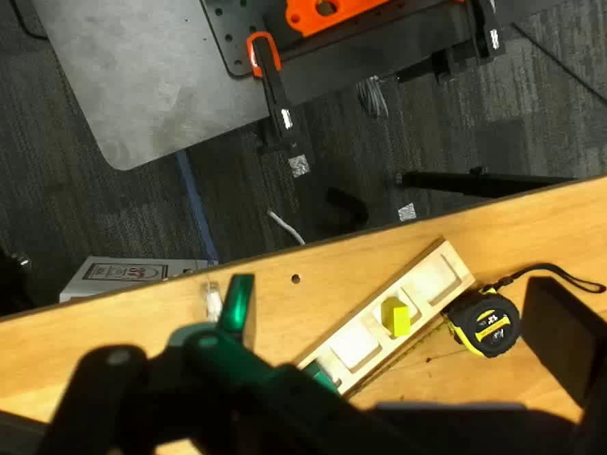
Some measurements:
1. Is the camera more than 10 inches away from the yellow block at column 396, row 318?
yes
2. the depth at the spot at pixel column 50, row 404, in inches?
17.6 inches
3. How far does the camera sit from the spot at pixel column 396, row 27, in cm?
52.3 centimeters
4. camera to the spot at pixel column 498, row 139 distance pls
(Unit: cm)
144.1 centimeters
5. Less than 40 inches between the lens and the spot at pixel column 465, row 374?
yes
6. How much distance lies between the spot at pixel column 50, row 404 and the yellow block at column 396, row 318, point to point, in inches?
12.7 inches
